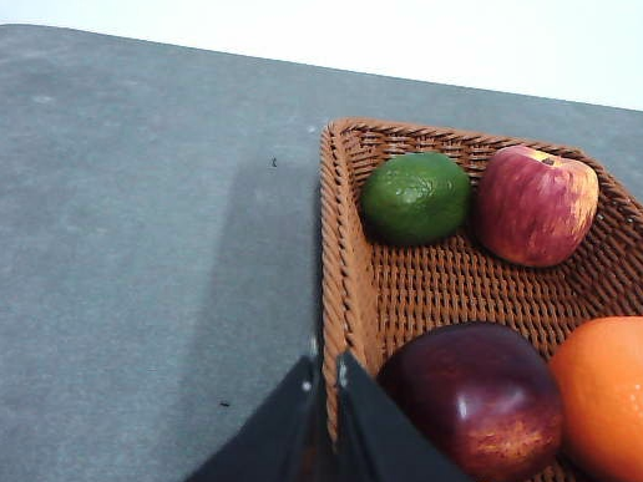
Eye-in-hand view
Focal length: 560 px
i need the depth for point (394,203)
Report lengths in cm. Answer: 33.4 cm
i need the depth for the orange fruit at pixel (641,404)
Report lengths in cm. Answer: 20.3 cm
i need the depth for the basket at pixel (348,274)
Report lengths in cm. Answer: 24.3 cm
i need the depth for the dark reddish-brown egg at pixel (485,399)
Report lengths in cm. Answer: 19.2 cm
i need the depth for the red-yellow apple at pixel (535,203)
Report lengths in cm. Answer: 32.7 cm
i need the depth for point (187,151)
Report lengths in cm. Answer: 46.4 cm
